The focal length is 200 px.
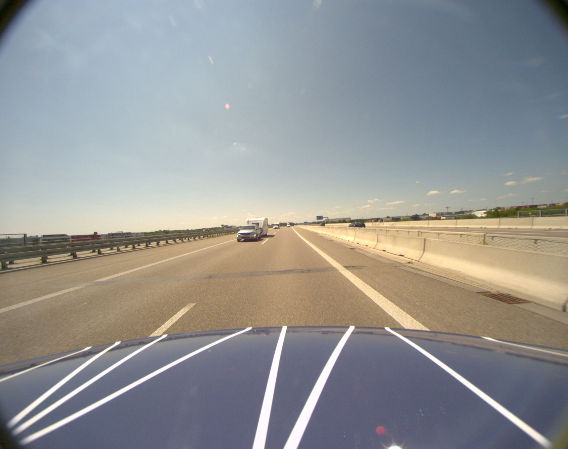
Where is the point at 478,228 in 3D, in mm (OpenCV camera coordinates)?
(25426, 168, 26179)

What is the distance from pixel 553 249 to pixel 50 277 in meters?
15.6

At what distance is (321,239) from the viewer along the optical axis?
20.1 metres

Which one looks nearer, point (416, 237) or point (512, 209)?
point (416, 237)

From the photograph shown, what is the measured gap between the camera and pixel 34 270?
27.5ft

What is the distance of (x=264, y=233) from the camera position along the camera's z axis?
80.0ft

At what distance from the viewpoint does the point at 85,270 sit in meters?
8.37

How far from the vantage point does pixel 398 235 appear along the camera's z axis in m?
12.4

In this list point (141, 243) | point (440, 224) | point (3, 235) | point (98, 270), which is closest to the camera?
point (98, 270)

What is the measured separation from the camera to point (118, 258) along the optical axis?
11405mm

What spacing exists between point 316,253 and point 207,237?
20.4m

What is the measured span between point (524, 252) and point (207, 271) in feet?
32.3

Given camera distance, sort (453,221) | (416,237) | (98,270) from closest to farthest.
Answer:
(98,270), (416,237), (453,221)

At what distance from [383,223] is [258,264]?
2174 inches

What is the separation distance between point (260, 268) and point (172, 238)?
1522cm

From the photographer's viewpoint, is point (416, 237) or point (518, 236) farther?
point (518, 236)

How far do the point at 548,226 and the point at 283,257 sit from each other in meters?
27.1

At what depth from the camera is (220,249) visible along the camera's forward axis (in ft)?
46.1

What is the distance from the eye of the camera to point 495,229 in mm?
23870

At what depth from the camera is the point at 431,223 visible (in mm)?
35292

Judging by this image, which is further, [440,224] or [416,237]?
[440,224]

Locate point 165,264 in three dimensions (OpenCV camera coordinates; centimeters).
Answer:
(-548, 172, 913)

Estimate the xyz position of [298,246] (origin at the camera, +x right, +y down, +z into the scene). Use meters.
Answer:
(0.94, 1.44, 14.36)
